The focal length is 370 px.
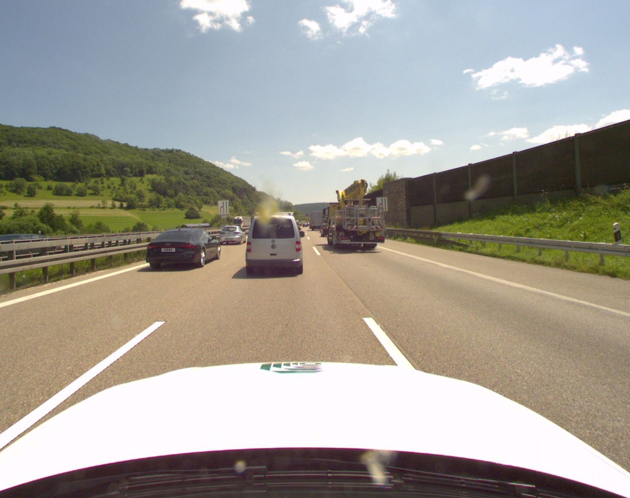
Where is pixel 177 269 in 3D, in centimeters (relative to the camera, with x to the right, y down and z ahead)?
(-484, 69, 1272)

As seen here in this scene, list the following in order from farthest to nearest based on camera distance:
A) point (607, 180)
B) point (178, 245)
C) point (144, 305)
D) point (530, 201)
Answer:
1. point (530, 201)
2. point (607, 180)
3. point (178, 245)
4. point (144, 305)

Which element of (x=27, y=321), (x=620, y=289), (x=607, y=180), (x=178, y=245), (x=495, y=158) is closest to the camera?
(x=27, y=321)

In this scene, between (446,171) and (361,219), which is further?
(446,171)

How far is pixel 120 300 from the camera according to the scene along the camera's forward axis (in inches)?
298

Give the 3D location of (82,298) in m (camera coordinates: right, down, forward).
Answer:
(-5.00, 1.05, 7.71)

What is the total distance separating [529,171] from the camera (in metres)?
24.1

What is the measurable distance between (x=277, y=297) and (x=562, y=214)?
57.5 feet

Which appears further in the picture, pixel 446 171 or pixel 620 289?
pixel 446 171

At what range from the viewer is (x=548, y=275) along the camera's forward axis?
1070cm

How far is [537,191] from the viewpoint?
77.7 feet

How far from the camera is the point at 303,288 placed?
888cm

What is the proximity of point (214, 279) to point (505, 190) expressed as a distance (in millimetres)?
23024

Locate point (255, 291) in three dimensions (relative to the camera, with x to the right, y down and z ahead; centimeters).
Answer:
(-139, 94, 848)

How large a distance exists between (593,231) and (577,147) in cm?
657

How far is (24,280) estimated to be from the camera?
984cm

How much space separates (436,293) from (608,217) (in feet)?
41.6

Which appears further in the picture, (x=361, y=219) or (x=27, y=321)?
(x=361, y=219)

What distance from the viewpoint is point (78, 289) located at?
8.83 meters

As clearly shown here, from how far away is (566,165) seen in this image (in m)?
21.3

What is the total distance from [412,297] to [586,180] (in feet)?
58.0

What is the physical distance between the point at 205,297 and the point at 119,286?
3.06 m

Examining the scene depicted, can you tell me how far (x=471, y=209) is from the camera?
101 ft
